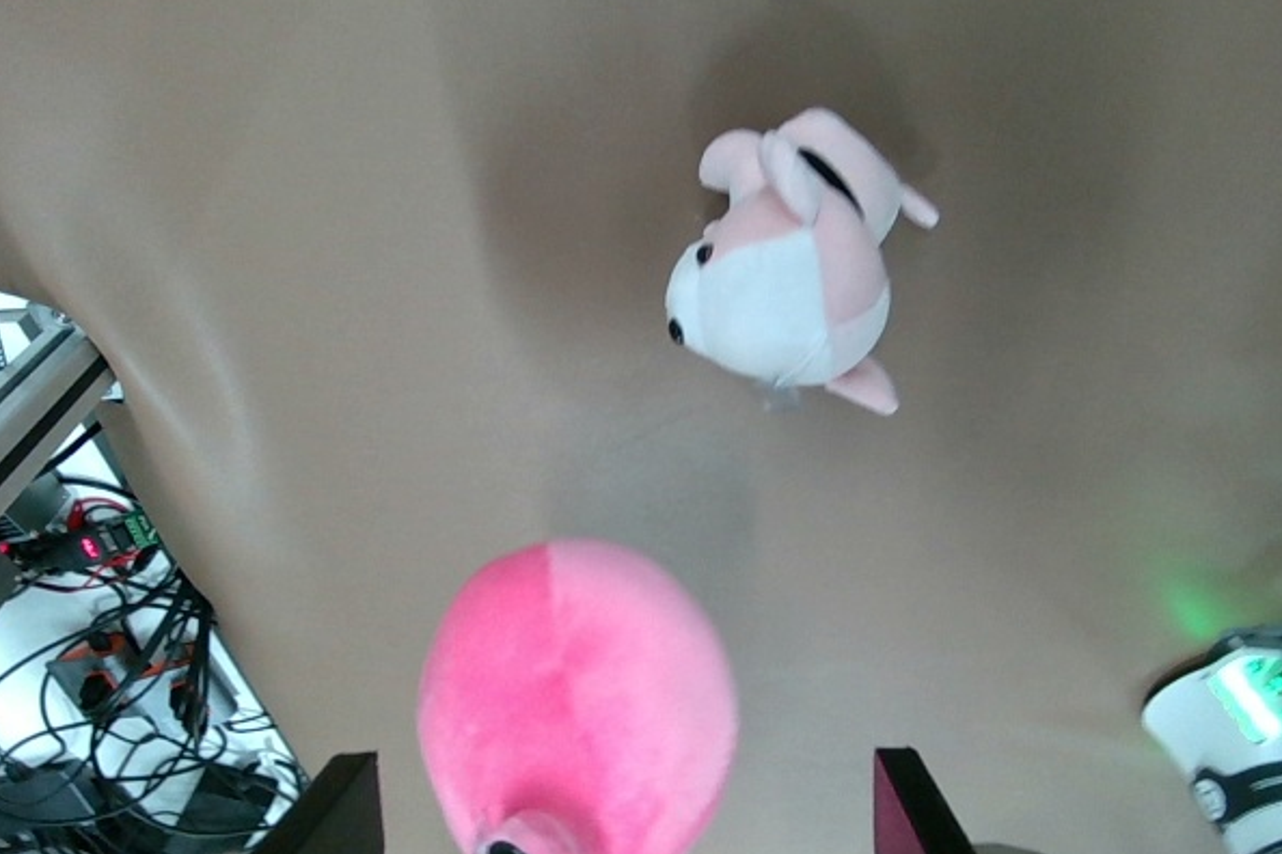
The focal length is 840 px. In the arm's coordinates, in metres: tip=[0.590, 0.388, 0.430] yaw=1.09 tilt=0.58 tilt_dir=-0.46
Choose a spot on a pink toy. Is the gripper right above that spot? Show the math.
Pink toy: pixel (780, 292)
Where the gripper would land: (644, 99)
Offset right in the image ≈ 0.066 m
Offset up in the image ≈ -0.046 m
Image right, in the arm's axes = (cos(yaw), sin(yaw)) = (cos(1.09), sin(1.09)) = (0.462, 0.887)
Image up, in the arm's axes = (-sin(yaw), cos(yaw)) = (-0.887, 0.462)
Move = offset right * image right + offset up * image up = 0.066 * (0.462, 0.887) + (-0.046) * (-0.887, 0.462) = (0.071, 0.037) m
New position = tip + move = (0.590, 0.388) + (0.071, 0.037) = (0.661, 0.425) m
Length of the move = sqrt(0.071^2 + 0.037^2) = 0.080 m
Lined up (within 0.02 m)? 0.080 >= 0.02, so no
